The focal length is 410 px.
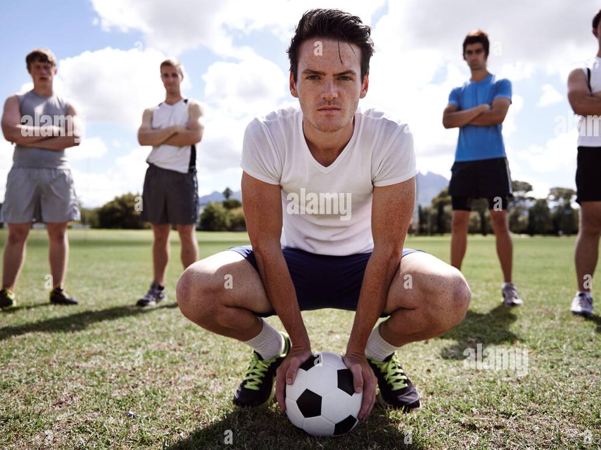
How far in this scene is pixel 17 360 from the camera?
3468 mm

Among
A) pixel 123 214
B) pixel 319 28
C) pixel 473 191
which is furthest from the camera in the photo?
pixel 123 214

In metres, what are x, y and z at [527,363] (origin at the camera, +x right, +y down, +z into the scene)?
(1.83, 1.12, 3.20)

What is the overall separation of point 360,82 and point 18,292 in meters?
6.55

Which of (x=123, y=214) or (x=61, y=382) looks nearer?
(x=61, y=382)

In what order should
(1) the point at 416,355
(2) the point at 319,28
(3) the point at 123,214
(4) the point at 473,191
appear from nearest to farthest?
1. (2) the point at 319,28
2. (1) the point at 416,355
3. (4) the point at 473,191
4. (3) the point at 123,214

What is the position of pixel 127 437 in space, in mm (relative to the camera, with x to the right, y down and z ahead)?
(-926, 1143, 2221)

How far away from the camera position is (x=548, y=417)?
2317 mm

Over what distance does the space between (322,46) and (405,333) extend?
1.84 meters

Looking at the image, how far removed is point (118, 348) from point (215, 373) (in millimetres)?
1191

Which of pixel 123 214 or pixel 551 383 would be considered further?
pixel 123 214

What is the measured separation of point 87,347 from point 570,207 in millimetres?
84841

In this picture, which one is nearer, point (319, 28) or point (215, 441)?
point (215, 441)

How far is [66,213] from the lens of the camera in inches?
226

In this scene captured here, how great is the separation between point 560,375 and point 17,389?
3.85m

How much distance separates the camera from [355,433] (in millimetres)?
2234

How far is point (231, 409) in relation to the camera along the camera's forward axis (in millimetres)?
2552

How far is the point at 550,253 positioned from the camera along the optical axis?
55.3ft

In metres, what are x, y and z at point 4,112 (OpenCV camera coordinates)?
(-3.84, -1.47, 5.54)

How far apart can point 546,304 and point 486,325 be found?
1628mm

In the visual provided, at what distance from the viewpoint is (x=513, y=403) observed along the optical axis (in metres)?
2.50

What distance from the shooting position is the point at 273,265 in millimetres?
2596

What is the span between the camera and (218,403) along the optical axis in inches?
103
